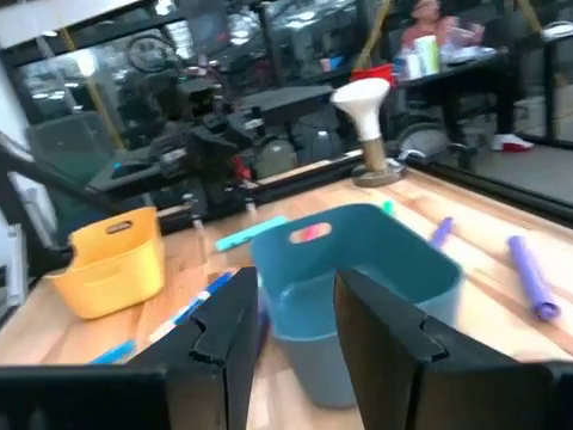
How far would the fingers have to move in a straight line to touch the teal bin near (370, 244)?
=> 0.329 meters
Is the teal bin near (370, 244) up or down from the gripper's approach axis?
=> down
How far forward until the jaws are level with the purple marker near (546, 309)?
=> 0.164 meters
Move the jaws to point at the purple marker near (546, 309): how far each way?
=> right by 0.214 meters; down by 0.122 meters
